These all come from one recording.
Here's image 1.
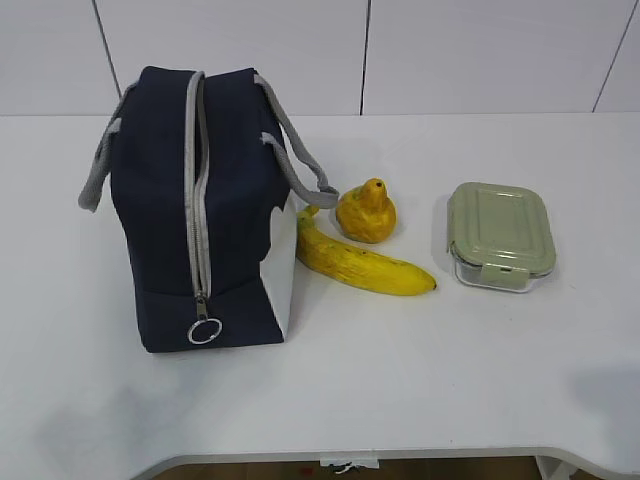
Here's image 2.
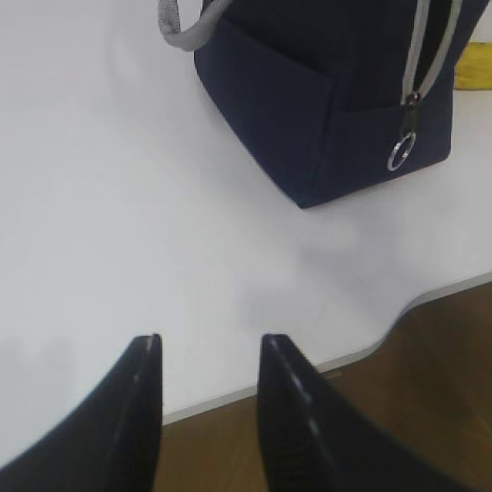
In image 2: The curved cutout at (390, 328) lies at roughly thirty-six centimetres from the camera.
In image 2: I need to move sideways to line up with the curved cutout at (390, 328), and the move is thirteen centimetres right.
